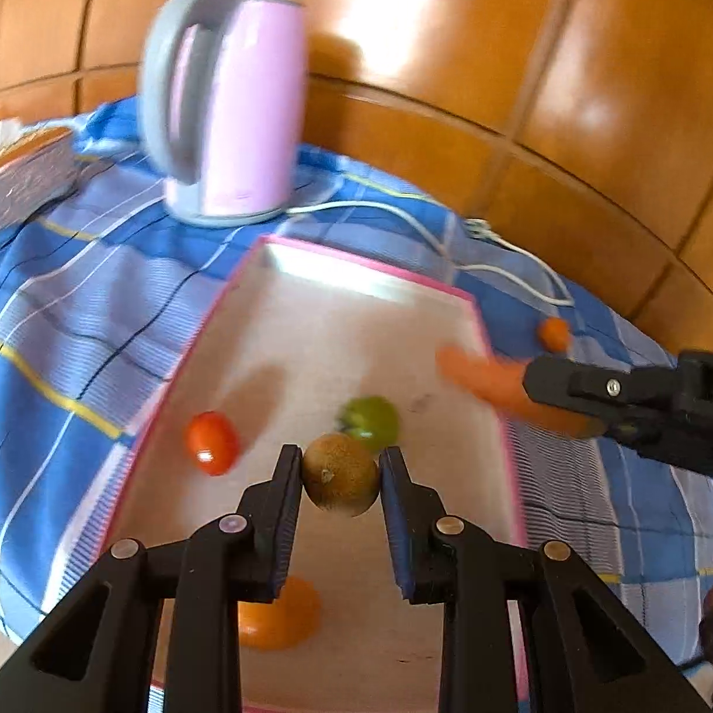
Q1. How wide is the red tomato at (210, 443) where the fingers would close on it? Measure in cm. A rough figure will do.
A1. The width across the red tomato at (210, 443) works out to 3 cm.

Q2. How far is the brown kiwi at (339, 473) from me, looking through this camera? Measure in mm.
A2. Seen from the camera, the brown kiwi at (339, 473) lies at a depth of 103 mm.

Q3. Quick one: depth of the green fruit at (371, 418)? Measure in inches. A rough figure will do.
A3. The distance between the lens and the green fruit at (371, 418) is 7 in.

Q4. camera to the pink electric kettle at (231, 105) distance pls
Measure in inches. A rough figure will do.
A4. From the viewpoint of this photo, the pink electric kettle at (231, 105) is 9 in away.

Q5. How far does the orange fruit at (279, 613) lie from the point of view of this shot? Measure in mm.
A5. The camera sees the orange fruit at (279, 613) at a depth of 104 mm.

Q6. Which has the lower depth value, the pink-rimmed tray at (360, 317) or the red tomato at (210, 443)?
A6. Out of the pink-rimmed tray at (360, 317) and the red tomato at (210, 443), closest to the camera is the red tomato.

